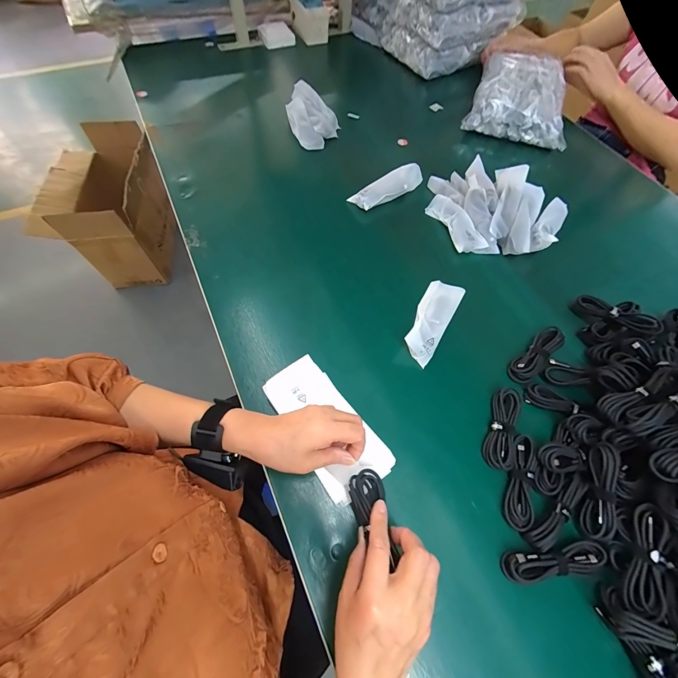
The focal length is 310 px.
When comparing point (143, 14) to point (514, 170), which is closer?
point (514, 170)

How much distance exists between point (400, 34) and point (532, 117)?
0.484 m

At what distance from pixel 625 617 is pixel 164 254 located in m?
1.699

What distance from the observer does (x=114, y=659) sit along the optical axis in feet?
0.548

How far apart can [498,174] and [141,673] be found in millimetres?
837

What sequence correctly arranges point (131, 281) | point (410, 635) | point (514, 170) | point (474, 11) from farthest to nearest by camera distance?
1. point (131, 281)
2. point (474, 11)
3. point (514, 170)
4. point (410, 635)

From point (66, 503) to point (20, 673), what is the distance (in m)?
0.084

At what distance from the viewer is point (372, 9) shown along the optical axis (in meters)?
0.956

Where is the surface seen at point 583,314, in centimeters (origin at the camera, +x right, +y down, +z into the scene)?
(41.6, -4.2, 52.7)

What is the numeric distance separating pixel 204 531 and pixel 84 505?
9.0 centimetres

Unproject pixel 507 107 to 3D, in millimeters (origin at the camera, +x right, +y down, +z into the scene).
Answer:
(383, -526, 702)

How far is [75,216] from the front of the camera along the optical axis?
3.687 feet

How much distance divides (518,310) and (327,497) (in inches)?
17.88

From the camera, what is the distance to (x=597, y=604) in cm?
34.7

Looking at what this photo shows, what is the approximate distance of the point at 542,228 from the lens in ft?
1.890

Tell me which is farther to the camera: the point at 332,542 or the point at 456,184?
the point at 456,184

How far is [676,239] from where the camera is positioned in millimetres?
615

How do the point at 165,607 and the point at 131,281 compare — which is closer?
the point at 165,607

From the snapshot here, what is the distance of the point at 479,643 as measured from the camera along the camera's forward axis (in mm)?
326

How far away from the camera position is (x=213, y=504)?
287mm

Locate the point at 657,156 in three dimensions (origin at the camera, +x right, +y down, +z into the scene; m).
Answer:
(0.794, -0.454, 0.769)

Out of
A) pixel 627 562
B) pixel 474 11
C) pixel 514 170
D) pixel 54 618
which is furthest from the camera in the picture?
pixel 474 11

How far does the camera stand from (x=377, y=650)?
25.0 centimetres
